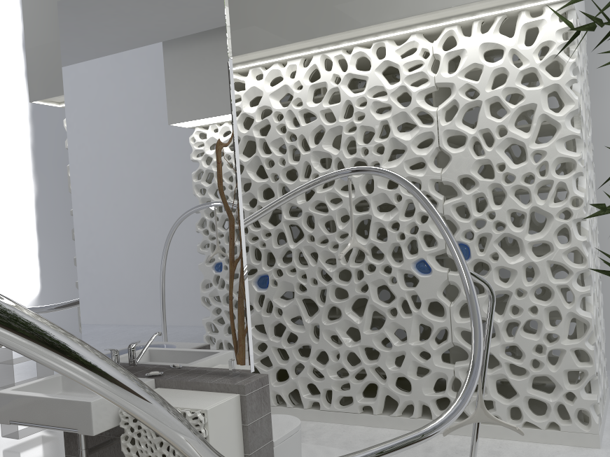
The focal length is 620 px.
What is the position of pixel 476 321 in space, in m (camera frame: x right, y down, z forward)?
(0.89, 0.48, 3.18)

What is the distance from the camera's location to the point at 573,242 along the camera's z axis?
4271 millimetres

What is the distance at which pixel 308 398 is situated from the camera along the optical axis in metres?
5.36

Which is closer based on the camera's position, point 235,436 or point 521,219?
point 235,436

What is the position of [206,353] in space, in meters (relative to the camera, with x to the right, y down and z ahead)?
(-0.48, 0.61, 3.03)

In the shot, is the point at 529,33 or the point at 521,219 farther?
the point at 521,219

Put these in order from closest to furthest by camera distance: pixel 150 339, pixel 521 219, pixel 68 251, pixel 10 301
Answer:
pixel 10 301 → pixel 150 339 → pixel 521 219 → pixel 68 251

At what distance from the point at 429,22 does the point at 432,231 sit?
1579 millimetres

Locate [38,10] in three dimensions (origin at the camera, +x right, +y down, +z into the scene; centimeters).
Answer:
(-261, -215, 621)

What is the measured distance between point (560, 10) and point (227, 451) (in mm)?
3630

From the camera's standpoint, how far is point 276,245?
5.49 metres

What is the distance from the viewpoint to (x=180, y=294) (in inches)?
122

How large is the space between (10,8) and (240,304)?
9.68 meters

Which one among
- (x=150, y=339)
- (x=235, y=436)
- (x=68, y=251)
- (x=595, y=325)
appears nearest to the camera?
(x=235, y=436)

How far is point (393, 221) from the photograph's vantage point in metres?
4.93

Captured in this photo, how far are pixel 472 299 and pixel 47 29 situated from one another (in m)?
5.03

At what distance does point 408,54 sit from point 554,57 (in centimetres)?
139

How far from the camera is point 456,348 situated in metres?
5.11

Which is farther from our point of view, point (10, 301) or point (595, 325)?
point (595, 325)

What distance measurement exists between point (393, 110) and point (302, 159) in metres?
0.89

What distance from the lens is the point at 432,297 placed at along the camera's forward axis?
15.7ft

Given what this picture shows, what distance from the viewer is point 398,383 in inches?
236

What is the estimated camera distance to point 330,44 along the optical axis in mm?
5075
